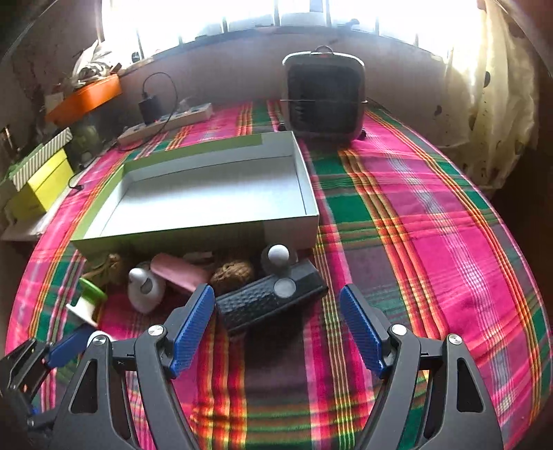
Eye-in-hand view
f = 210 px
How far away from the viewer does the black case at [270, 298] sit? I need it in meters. Its depth is about 0.117 m.
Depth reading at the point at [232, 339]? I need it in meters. The point at [232, 339] sits about 0.122 m away.
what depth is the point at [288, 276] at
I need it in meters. 0.126 m, roughly.
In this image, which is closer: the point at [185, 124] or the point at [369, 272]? Going with the point at [369, 272].
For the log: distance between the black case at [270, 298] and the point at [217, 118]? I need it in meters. Somewhere around 0.435 m.
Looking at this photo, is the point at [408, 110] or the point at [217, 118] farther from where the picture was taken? The point at [408, 110] is the farther one.
